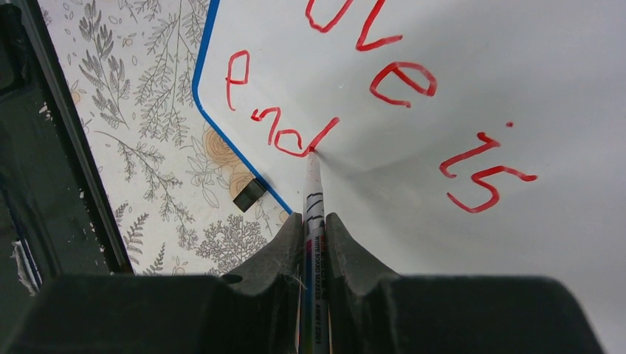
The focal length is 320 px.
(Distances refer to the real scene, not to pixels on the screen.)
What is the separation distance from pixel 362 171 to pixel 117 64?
23.6cm

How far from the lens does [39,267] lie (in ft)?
0.89

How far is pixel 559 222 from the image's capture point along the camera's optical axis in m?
0.13

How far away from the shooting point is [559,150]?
0.12m

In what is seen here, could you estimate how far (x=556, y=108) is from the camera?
110mm

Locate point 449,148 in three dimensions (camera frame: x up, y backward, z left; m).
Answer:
(0.014, -0.141, -0.059)

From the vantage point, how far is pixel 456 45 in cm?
11.8

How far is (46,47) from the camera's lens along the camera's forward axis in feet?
0.89

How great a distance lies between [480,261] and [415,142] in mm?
72

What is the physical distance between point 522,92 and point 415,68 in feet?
0.13

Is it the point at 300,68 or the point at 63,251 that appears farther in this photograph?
the point at 63,251

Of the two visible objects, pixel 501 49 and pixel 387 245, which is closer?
pixel 501 49

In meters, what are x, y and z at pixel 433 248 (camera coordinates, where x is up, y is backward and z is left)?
(-0.038, -0.178, -0.066)

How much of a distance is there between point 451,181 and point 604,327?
0.09 m

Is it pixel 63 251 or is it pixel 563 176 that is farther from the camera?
pixel 63 251

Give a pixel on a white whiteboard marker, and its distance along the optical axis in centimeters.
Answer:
[316,199], 15.3 centimeters

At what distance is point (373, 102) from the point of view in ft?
0.50

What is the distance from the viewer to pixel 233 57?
0.633ft
